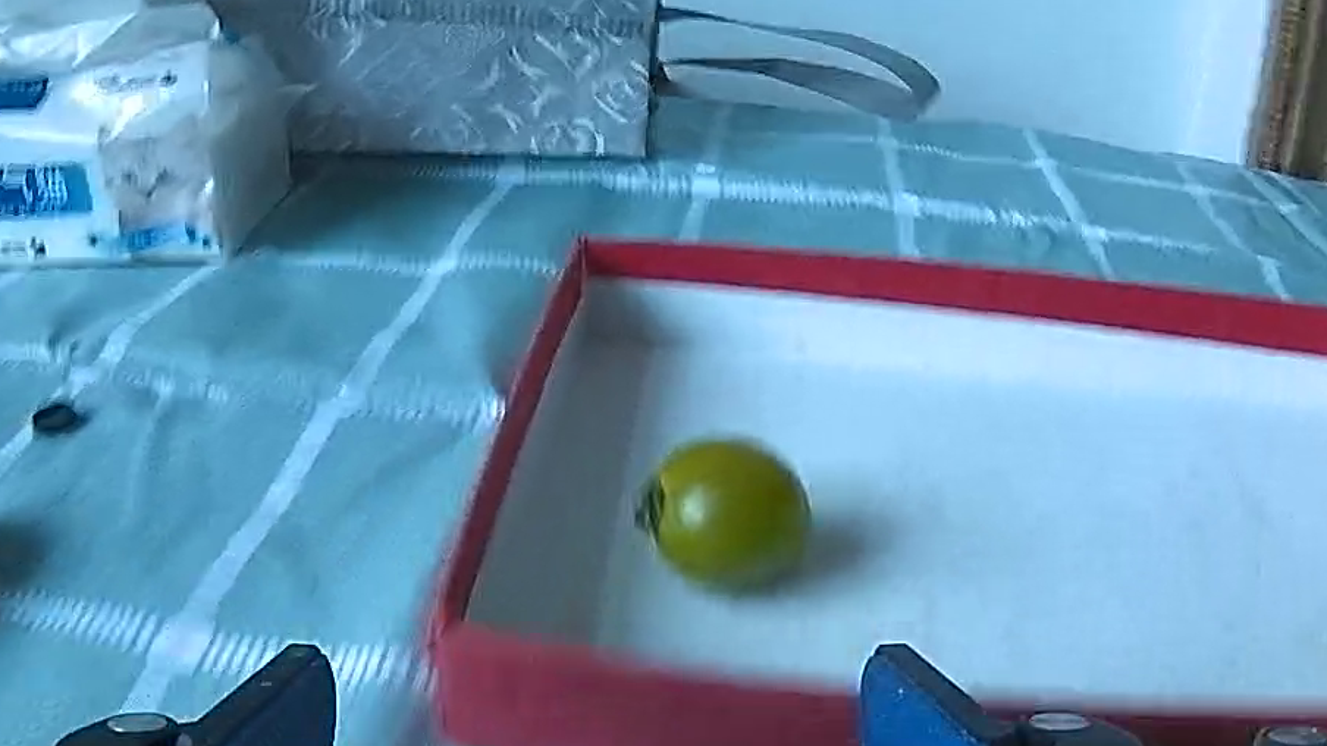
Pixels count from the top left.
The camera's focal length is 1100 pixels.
(1) which way does the round green fruit @ (727, 514) need to move to get to the checked cloth @ (262, 394)? left or right?
Solution: left
(2) which direction does the checked cloth @ (262, 394) need to be dragged to reach the tray @ (658, 724), right or left?
Solution: right
(3) With the tray @ (658, 724) as the fixed target, is the round green fruit @ (727, 514) moved down or up in the image?
Solution: down
(4) quick depth q: does the tray @ (658, 724) need to go farther from the cam or closer to the cam to get to the checked cloth @ (262, 394)?
Solution: farther
(5) On the screen, which way vertically is the round green fruit @ (727, 514) from the checked cloth @ (262, 394)? Up or down?
Solution: down
(6) Is the width of the round green fruit @ (727, 514) shorter than 2 centimetres? Answer yes or no.
Solution: no
